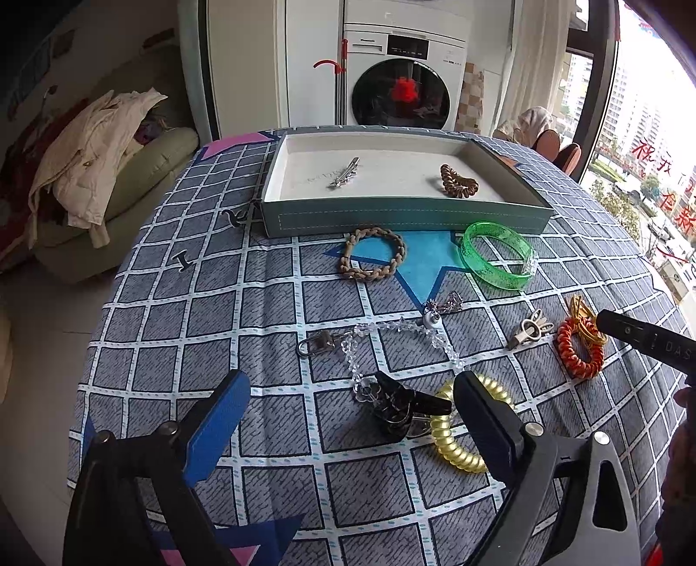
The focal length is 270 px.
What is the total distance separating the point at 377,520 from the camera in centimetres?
9.4

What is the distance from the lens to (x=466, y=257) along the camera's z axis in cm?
20.4

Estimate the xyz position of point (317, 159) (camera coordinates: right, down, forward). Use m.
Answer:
(-0.045, -0.186, 0.326)

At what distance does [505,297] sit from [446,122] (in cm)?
138.0

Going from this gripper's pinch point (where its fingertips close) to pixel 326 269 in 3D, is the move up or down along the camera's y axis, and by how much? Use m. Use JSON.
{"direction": "up", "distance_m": 0.056}

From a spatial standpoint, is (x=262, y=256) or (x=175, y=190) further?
(x=175, y=190)

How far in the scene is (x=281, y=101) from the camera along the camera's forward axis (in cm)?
82.7

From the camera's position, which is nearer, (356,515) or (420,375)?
(356,515)

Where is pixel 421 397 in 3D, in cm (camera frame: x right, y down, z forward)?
(3.4, 4.8, 12.1)

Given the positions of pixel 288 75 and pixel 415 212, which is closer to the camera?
pixel 415 212

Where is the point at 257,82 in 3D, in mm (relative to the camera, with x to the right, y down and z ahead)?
(-353, -810, 722)

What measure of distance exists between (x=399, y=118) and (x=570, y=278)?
1.267 metres

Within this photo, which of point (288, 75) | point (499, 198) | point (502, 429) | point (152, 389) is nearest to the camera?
point (502, 429)

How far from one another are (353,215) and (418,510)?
0.205 meters

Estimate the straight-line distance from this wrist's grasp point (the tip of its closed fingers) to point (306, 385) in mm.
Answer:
30

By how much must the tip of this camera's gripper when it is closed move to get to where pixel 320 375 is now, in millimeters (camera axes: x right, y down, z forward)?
(-17, 8, 14)

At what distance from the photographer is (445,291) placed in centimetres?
18.5

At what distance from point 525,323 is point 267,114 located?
109.6 centimetres

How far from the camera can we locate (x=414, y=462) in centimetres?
11.4

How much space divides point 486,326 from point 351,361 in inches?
3.73

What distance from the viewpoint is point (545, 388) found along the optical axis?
0.135m

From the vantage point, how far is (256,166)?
1.059ft

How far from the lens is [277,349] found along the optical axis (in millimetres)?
153

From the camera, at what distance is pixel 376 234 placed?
21.9 centimetres

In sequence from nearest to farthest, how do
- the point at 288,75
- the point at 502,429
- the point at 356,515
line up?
the point at 502,429
the point at 356,515
the point at 288,75

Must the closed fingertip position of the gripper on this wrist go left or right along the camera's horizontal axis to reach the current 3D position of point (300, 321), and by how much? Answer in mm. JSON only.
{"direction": "left", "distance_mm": 32}

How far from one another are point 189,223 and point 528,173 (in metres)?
0.537
